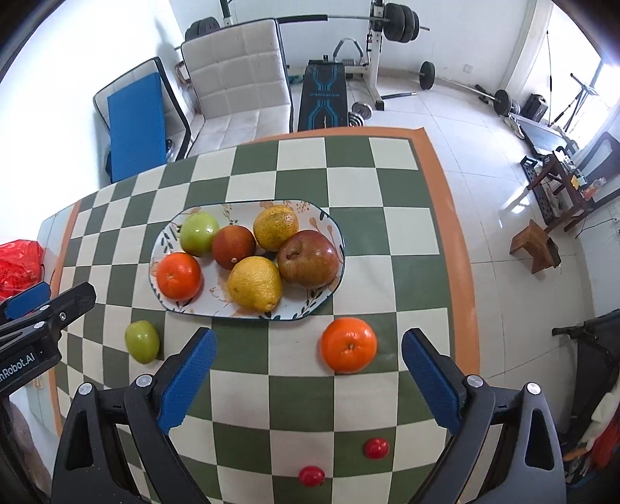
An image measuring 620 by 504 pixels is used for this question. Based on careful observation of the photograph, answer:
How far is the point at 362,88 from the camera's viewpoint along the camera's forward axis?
152.2 centimetres

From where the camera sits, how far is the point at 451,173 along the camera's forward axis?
118.3cm

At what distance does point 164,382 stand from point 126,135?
108.9cm

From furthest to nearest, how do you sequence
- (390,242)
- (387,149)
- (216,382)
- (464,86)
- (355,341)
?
(464,86)
(387,149)
(390,242)
(216,382)
(355,341)

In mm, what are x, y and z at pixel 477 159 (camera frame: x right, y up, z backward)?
(1162, 711, -1219)

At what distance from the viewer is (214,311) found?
27.1 cm

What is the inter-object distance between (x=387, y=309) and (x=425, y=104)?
194.4 cm

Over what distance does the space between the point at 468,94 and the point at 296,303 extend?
2.662 meters

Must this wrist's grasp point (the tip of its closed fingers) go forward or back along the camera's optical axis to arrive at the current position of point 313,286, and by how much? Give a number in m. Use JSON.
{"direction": "forward", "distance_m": 0.122}

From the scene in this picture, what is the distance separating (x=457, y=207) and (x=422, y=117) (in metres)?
0.801

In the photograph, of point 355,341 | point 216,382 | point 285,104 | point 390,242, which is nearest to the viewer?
point 355,341

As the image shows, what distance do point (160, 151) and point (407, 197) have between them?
0.897 m

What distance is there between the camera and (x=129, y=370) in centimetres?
27.2

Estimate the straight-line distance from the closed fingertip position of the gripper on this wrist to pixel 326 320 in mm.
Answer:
158

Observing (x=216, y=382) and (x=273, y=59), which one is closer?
(x=216, y=382)

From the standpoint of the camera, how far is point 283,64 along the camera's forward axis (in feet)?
2.215

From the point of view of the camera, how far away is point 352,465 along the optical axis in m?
0.218

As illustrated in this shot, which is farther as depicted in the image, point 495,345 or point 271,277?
point 495,345

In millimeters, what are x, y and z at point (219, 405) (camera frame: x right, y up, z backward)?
(-115, -184, -255)

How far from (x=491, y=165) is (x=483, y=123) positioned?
0.562 meters

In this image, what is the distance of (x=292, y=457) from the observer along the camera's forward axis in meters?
0.227

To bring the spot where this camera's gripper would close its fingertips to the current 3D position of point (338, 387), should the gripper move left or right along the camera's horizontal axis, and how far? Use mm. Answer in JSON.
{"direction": "right", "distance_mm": 35}

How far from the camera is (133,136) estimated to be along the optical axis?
677 millimetres

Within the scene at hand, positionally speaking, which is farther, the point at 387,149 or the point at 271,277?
the point at 387,149

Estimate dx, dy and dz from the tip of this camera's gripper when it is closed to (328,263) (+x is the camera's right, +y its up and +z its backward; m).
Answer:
(0.020, 0.037, -0.114)

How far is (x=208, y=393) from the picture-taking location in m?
0.260

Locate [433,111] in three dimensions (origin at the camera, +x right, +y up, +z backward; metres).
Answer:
(0.974, 1.179, -1.391)
